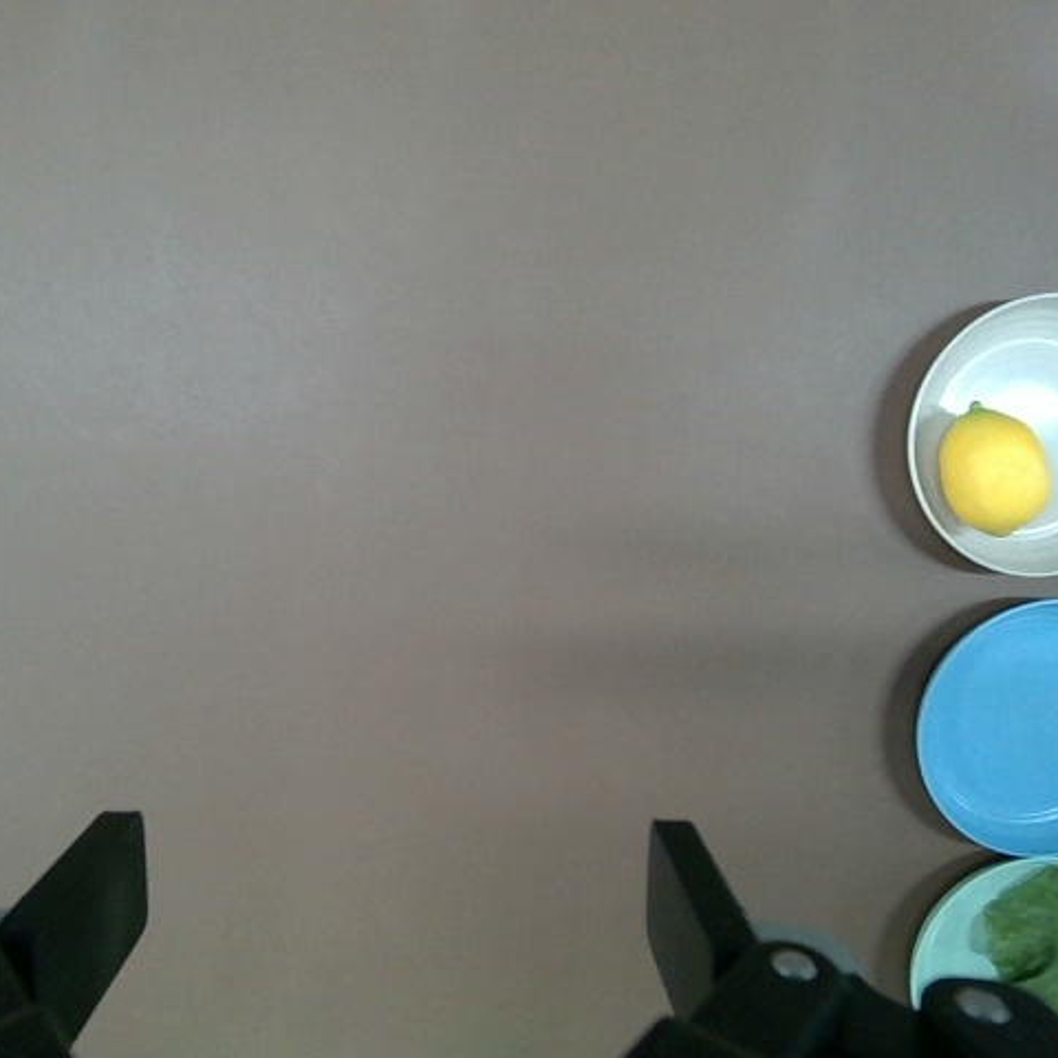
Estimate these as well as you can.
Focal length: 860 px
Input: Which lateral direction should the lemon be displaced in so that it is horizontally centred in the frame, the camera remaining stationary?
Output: Left
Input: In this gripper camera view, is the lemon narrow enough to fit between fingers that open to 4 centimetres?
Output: No
